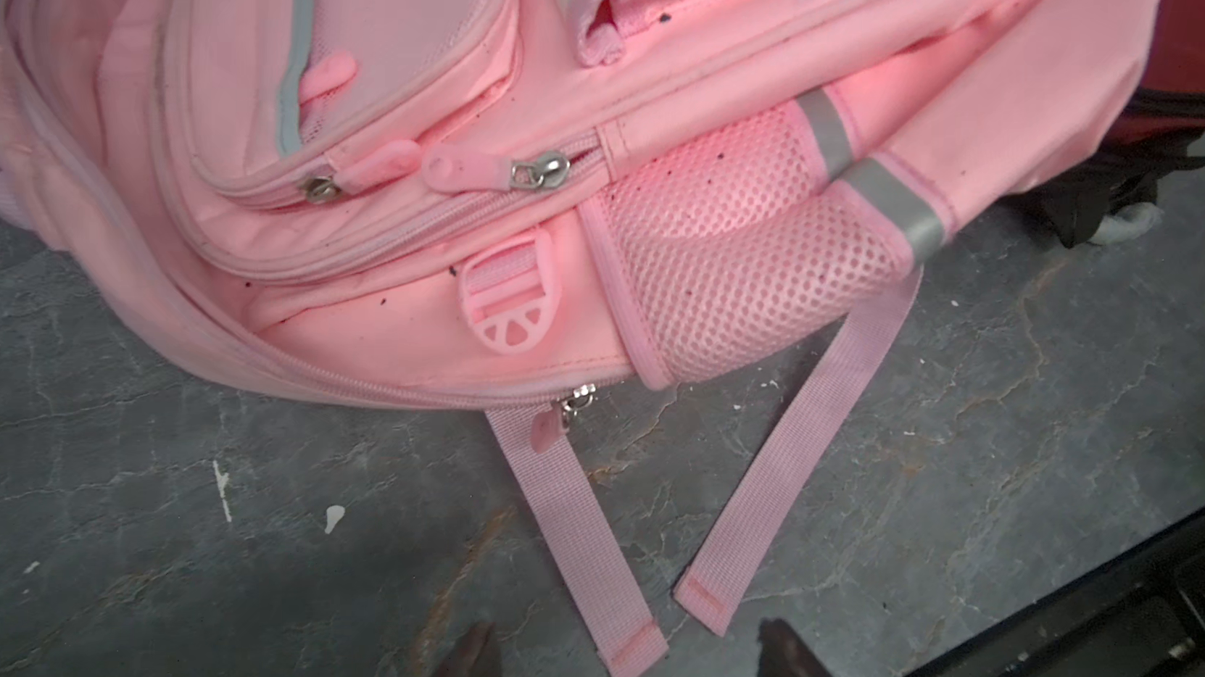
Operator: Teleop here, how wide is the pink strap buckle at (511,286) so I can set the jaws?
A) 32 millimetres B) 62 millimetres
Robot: A
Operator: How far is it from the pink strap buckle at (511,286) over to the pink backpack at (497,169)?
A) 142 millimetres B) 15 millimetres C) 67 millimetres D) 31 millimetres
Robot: D
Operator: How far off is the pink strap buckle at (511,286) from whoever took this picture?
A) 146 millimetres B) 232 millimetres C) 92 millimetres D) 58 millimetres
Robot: A
